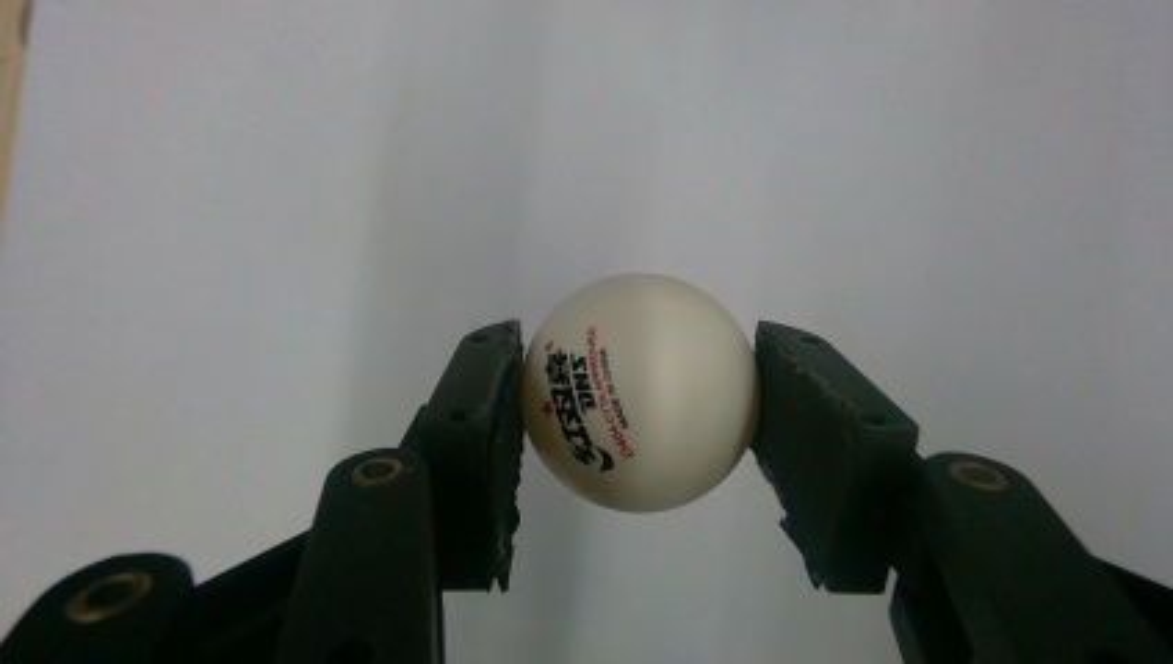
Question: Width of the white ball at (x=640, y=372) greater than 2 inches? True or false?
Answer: false

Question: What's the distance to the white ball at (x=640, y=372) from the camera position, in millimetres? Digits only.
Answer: 80

